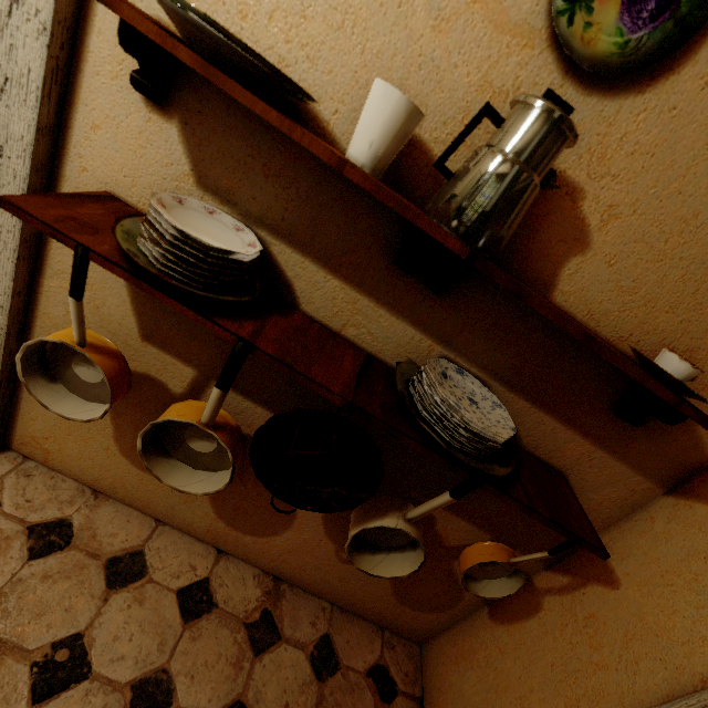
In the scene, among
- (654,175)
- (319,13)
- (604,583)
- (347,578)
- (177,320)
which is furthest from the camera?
(347,578)

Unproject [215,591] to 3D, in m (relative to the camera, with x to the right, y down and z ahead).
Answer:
(-0.55, 0.93, 1.39)

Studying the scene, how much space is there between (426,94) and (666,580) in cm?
143

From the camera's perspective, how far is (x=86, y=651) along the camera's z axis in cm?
109

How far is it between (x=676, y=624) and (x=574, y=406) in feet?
2.02

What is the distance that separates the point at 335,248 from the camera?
2.98 feet

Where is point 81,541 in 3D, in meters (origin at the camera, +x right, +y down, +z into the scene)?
(-0.99, 0.68, 1.28)

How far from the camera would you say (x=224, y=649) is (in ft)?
4.17

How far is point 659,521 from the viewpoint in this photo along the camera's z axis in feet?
3.63

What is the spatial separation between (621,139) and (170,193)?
3.19 ft

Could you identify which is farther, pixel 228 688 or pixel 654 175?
pixel 228 688

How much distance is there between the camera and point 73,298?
0.74 metres

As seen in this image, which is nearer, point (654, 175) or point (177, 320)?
point (654, 175)

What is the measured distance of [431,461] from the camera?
1.18m

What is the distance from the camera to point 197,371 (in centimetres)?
112

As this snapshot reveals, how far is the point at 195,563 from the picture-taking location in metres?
1.43

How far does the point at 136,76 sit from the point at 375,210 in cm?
57

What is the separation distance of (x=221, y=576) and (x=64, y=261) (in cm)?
128

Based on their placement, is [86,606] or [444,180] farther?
[86,606]

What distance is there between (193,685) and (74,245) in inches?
54.2

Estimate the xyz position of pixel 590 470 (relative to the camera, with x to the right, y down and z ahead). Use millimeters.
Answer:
(754, 373, 1131)

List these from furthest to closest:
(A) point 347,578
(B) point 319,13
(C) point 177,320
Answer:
(A) point 347,578, (C) point 177,320, (B) point 319,13

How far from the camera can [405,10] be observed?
69 centimetres
